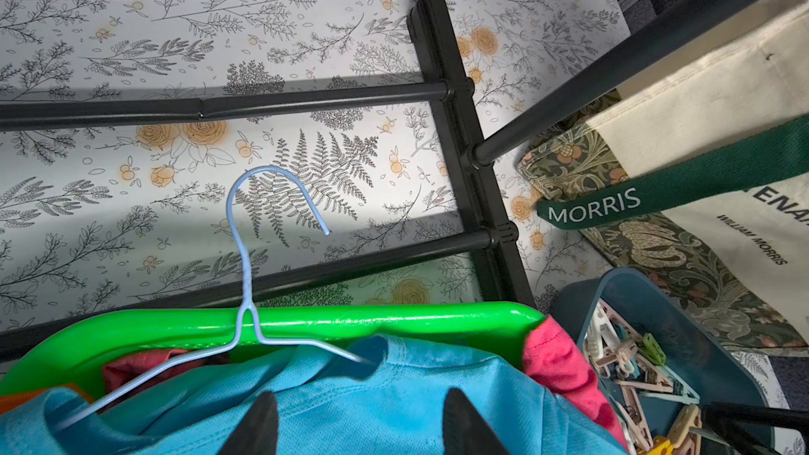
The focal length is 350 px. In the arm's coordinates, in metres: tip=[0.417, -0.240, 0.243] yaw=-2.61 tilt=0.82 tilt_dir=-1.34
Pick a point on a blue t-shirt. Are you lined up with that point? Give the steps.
Blue t-shirt: pixel (359, 452)
Spot straight below the gripper: (292, 360)
Error right in the image ≈ 0.043 m
Error up in the image ≈ -0.051 m
Image right, in the arm's axes = (cos(yaw), sin(yaw)) = (cos(-2.61), sin(-2.61)) = (-0.862, -0.507)
Image up, in the arm's axes = (-sin(yaw), cos(yaw)) = (0.507, -0.862)
Move = error right · image right + error up · image up = 0.043 · (-0.862, -0.507) + (-0.051) · (0.507, -0.862) = (-0.063, 0.022) m
Target = tip + move = (0.417, -0.240) + (-0.063, 0.022) = (0.354, -0.218) m
Length of the move = √((-0.063)² + 0.022²) = 0.067 m
Lined up (within 0.02 m)? 0.067 ≥ 0.02, so no
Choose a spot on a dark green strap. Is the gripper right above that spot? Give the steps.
Dark green strap: pixel (639, 196)
Spot straight below the gripper: (292, 360)
Error right in the image ≈ 0.328 m
Error up in the image ≈ 0.130 m
Image right, in the arm's axes = (cos(yaw), sin(yaw)) = (cos(-2.61), sin(-2.61)) = (-0.862, -0.507)
Image up, in the arm's axes = (-sin(yaw), cos(yaw)) = (0.507, -0.862)
Move = error right · image right + error up · image up = 0.328 · (-0.862, -0.507) + 0.130 · (0.507, -0.862) = (-0.217, -0.278) m
Target = tip + move = (0.417, -0.240) + (-0.217, -0.278) = (0.200, -0.518) m
Length of the move = √((-0.217)² + (-0.278)²) = 0.353 m
Lined up (within 0.02 m)? 0.353 ≥ 0.02, so no
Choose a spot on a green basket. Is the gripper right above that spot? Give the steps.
Green basket: pixel (492, 327)
Spot straight below the gripper: (292, 360)
Error right in the image ≈ 0.146 m
Error up in the image ≈ 0.017 m
Image right, in the arm's axes = (cos(yaw), sin(yaw)) = (cos(-2.61), sin(-2.61)) = (-0.862, -0.507)
Image up, in the arm's axes = (-sin(yaw), cos(yaw)) = (0.507, -0.862)
Move = error right · image right + error up · image up = 0.146 · (-0.862, -0.507) + 0.017 · (0.507, -0.862) = (-0.117, -0.089) m
Target = tip + move = (0.417, -0.240) + (-0.117, -0.089) = (0.300, -0.329) m
Length of the move = √((-0.117)² + (-0.089)²) = 0.147 m
Lined up (within 0.02 m)? 0.147 ≥ 0.02, so no
